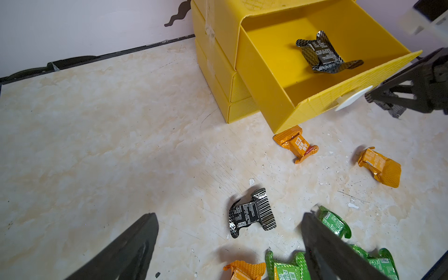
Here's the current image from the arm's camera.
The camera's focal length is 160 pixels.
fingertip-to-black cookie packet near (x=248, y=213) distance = 201 mm.
